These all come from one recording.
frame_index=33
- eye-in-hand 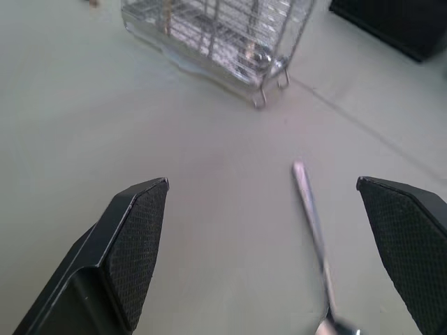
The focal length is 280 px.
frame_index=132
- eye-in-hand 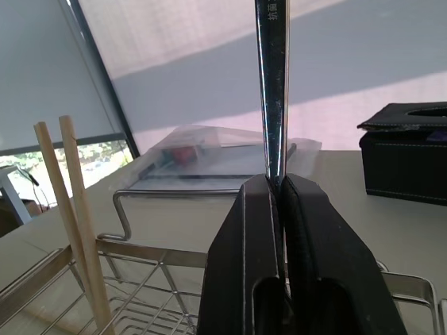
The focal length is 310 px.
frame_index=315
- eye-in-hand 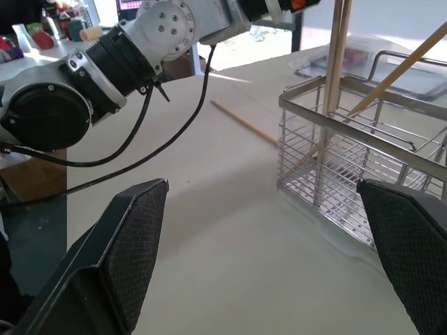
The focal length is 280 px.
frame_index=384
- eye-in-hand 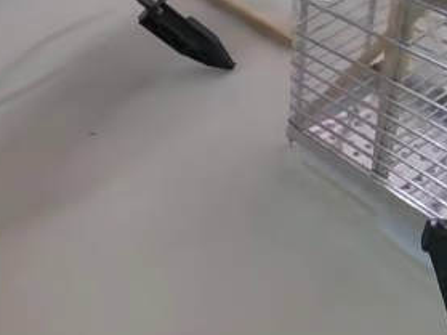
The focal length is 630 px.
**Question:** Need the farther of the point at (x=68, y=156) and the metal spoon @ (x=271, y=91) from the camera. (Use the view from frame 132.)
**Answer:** The point at (x=68, y=156).

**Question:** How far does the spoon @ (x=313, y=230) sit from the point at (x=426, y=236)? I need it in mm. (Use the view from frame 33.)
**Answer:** About 146 millimeters.

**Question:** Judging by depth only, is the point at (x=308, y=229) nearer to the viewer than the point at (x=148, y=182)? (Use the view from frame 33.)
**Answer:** No.

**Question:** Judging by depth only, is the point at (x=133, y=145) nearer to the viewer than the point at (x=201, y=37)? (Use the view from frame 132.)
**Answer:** No.

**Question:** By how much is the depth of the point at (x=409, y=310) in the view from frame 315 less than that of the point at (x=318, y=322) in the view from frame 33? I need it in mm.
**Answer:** 95 millimeters.

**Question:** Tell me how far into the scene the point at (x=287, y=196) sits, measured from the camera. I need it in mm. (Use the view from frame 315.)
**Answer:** About 364 millimeters.

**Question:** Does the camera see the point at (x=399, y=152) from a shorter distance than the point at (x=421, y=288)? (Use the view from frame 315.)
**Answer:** No.

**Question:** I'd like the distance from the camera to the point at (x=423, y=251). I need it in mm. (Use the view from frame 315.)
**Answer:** About 67 millimeters.

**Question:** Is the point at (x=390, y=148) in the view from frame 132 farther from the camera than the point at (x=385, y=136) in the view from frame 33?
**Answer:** Yes.

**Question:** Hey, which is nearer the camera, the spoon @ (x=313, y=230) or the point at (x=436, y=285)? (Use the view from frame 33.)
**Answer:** The point at (x=436, y=285).

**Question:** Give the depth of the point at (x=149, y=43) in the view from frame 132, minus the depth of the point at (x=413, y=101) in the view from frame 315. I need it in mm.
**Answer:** 713 millimeters.

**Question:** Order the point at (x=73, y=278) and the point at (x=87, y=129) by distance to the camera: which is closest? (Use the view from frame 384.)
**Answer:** The point at (x=73, y=278).

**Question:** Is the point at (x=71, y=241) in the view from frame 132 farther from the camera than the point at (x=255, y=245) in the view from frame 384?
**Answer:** No.

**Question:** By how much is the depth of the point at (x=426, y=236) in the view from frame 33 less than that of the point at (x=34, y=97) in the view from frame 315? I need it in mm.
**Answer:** 143 millimeters.

